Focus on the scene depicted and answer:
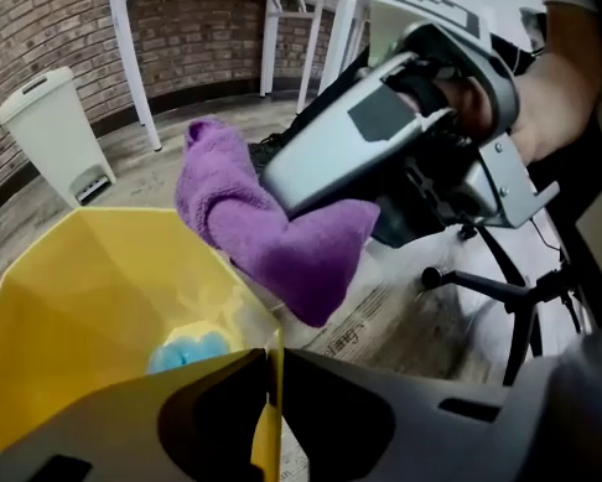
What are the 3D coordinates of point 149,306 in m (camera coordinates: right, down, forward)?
(-0.149, 0.064, 0.140)

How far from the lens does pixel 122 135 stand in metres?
0.59

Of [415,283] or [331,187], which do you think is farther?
[415,283]

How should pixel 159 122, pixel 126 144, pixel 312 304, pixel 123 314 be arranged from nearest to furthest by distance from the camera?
pixel 312 304
pixel 123 314
pixel 126 144
pixel 159 122

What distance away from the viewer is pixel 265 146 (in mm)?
522

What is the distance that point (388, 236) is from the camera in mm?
143

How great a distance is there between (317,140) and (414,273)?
21.13 inches

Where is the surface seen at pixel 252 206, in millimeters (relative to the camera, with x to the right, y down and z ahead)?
(-21, -16, 80)

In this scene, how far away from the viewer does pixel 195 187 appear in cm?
7.6

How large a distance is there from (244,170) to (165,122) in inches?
41.11

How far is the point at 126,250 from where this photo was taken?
0.346 ft

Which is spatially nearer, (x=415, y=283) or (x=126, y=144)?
(x=415, y=283)

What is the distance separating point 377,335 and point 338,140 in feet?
1.36

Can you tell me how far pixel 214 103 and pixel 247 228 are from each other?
121.7 centimetres

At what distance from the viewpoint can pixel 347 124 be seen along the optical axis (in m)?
0.09

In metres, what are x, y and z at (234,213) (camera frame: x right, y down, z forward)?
(-0.029, -0.012, 0.078)

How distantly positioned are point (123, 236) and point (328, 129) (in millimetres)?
149

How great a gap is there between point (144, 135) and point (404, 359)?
122.0 cm

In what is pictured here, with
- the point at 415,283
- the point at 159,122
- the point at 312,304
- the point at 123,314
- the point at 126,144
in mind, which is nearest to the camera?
the point at 312,304

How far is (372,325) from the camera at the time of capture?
38.9cm

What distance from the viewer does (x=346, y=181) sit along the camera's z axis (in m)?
0.09

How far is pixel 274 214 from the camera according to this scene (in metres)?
0.08

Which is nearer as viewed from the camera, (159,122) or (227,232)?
(227,232)
